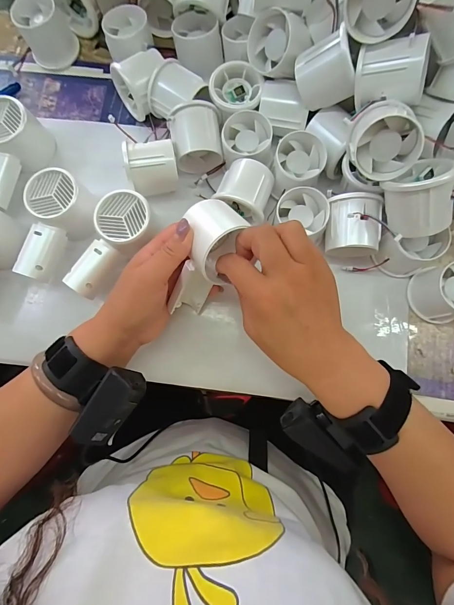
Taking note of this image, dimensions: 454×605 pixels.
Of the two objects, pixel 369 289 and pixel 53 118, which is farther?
pixel 53 118

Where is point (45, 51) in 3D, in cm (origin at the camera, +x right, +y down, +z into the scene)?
(-21.8, -30.1, 38.8)

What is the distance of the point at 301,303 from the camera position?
9.18 inches

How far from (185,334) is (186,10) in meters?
0.352

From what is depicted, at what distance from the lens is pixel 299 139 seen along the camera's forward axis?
32.7 cm

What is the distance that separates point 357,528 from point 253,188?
474mm

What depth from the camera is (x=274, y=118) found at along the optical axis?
13.33 inches

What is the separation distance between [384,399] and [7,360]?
0.382m

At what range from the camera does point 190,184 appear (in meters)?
0.370

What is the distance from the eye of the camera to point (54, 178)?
1.071 feet

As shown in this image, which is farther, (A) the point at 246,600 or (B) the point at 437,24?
(B) the point at 437,24

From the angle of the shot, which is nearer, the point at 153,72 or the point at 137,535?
the point at 137,535

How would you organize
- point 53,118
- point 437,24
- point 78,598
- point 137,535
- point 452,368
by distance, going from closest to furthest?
1. point 78,598
2. point 137,535
3. point 437,24
4. point 452,368
5. point 53,118

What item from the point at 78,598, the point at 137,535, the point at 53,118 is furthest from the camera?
the point at 53,118

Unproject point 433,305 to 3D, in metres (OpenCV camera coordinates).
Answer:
(0.212, 0.003, 0.331)

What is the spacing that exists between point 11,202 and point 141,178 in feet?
0.518

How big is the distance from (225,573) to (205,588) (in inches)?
0.54

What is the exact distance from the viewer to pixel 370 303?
1.130 ft

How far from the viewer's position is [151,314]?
279 millimetres

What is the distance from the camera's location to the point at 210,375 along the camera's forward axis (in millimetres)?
351

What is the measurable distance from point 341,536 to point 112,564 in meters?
0.353

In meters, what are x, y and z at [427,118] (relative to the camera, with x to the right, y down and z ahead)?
(0.180, -0.165, 0.291)

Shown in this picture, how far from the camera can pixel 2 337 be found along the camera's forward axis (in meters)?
0.359
